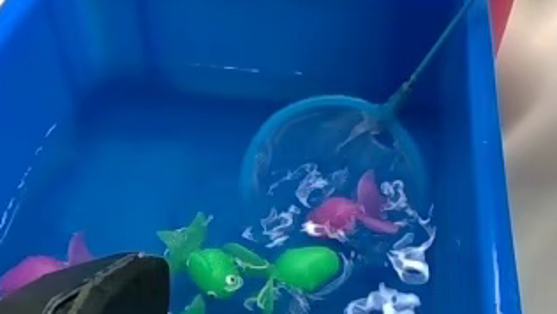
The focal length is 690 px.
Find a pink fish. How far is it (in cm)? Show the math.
Pixel: (334, 217)
Edge pixels: (310, 235), (385, 199)
Apparent size = sqrt((385 - 310)**2 + (235 - 199)**2) = 83 px
Actual size ~ 3.3 cm
Distance = focal length * actual size / apparent size = 690 * 3.3 / 83 = 27.4 cm
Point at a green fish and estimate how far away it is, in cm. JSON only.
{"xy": [212, 267], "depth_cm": 23.1}
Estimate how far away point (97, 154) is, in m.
0.293
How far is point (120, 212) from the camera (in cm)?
27.1
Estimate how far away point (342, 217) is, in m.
0.256
